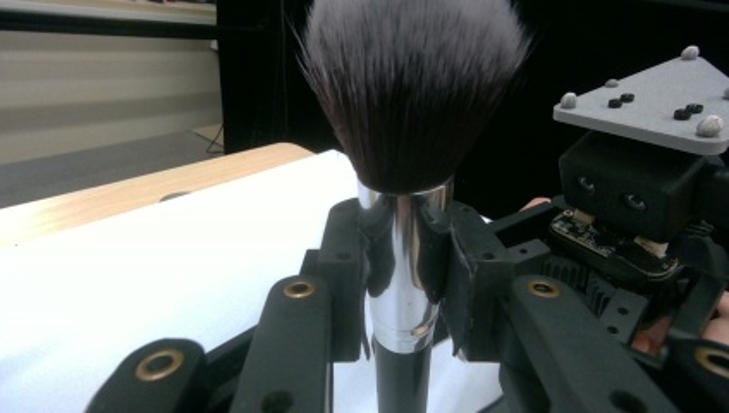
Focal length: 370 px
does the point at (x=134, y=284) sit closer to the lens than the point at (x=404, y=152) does No.
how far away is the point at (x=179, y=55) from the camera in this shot The camera is 1443 mm from the point at (x=179, y=55).
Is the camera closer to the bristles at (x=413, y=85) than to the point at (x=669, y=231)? Yes.
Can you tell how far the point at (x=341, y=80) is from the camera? Approximately 72 mm.
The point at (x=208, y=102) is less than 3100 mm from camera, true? Yes.
